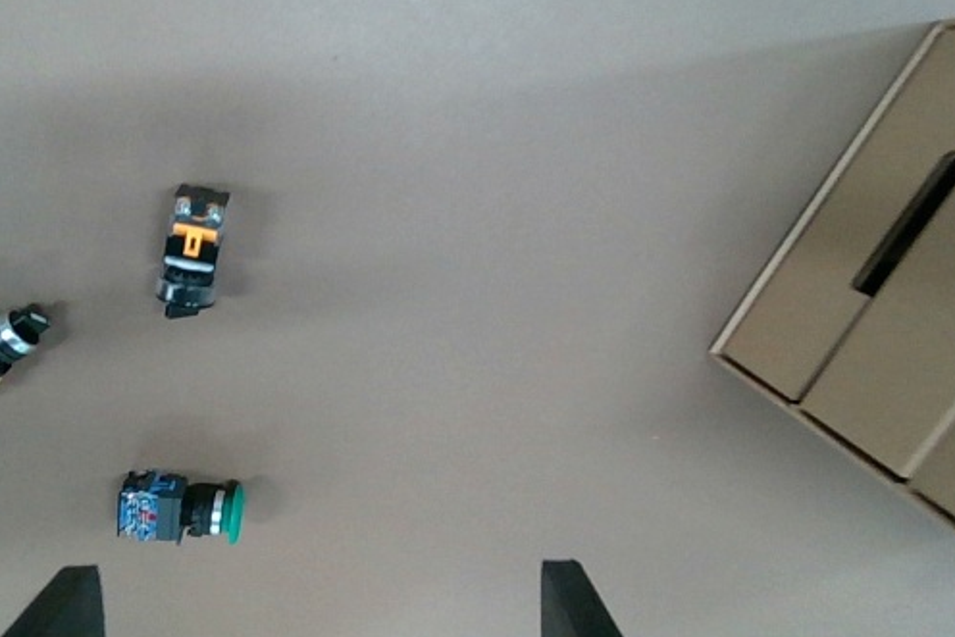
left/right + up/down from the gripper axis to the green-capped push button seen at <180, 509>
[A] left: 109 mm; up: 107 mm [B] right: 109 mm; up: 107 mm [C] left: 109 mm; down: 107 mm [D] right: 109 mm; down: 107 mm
[C]
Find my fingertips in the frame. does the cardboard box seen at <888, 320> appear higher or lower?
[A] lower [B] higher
[B]
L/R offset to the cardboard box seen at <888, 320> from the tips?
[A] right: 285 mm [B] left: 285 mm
[A]
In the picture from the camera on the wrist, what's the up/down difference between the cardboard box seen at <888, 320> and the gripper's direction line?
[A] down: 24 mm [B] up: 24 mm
[B]
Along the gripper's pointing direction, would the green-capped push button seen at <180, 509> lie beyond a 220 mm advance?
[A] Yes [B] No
[A]
